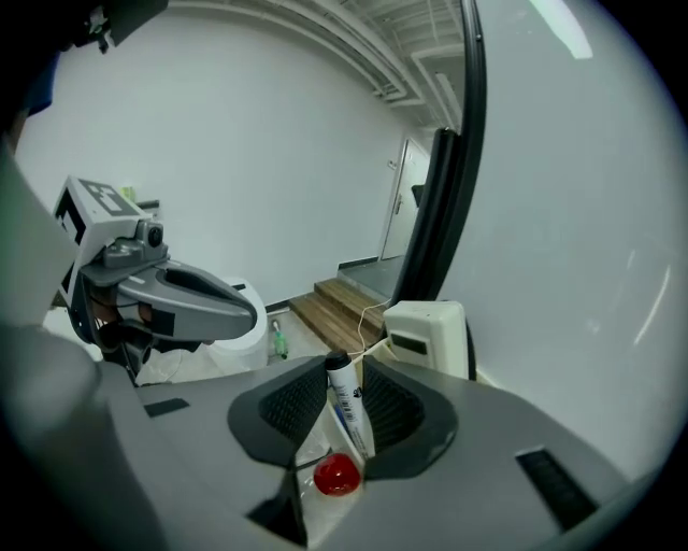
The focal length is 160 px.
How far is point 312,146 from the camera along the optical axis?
45.83 inches

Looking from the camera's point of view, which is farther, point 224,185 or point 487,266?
point 224,185

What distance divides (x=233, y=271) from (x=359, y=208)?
4.946ft

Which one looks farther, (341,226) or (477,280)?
(341,226)

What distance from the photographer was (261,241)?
4.030 feet

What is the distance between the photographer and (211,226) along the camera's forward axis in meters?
0.908

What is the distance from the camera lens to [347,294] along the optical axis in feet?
5.678

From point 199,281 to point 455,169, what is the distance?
244mm

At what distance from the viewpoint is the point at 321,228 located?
1.618m

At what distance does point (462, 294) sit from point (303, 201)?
148.4 centimetres

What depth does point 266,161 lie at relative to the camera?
981 millimetres

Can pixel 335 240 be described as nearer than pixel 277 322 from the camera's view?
No

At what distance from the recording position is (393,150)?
1859 mm

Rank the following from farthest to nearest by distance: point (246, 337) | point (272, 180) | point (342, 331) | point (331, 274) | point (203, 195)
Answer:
point (331, 274) > point (342, 331) > point (272, 180) > point (203, 195) > point (246, 337)

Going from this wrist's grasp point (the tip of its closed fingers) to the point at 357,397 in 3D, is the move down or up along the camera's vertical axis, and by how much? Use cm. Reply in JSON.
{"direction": "down", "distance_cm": 2.8}

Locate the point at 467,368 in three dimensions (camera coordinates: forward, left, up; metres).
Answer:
(0.092, -0.088, -0.067)

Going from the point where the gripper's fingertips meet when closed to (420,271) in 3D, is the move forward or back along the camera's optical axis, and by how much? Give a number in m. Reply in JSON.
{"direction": "forward", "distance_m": 0.027}

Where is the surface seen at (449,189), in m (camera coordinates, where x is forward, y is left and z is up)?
(0.103, -0.080, 0.066)

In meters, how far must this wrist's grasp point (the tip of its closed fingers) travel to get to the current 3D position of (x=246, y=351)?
0.792

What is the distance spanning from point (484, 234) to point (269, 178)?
137.5 cm

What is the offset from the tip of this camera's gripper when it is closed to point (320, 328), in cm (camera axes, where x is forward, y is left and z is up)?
(123.9, 20.1, -39.8)

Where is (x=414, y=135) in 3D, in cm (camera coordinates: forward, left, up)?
(201.8, -112.0, 228.3)

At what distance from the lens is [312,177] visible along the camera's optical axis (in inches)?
51.11

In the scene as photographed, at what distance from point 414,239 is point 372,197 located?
2.101m

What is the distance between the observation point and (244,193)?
3.216 ft

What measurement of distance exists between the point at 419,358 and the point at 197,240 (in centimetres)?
134.6

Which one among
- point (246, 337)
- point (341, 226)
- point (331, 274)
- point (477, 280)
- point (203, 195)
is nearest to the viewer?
point (477, 280)
